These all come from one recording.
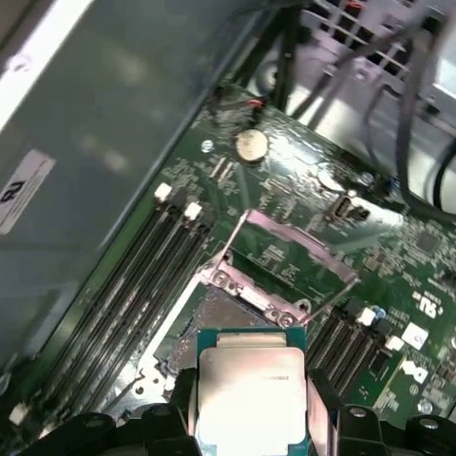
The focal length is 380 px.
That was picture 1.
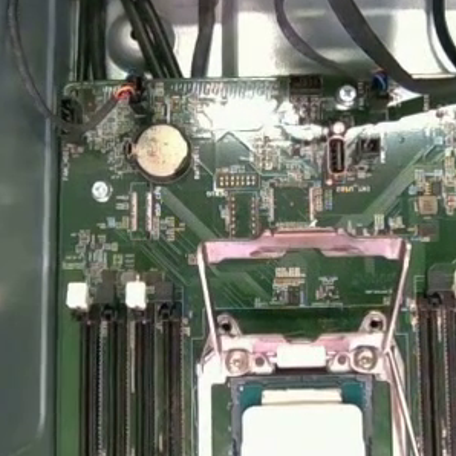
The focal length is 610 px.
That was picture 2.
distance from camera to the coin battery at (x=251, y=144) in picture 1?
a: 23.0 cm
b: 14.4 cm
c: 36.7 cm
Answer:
a: 23.0 cm
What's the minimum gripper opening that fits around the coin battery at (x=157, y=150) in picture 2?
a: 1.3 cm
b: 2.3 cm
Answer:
b: 2.3 cm
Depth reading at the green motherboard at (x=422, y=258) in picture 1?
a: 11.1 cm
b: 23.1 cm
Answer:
b: 23.1 cm
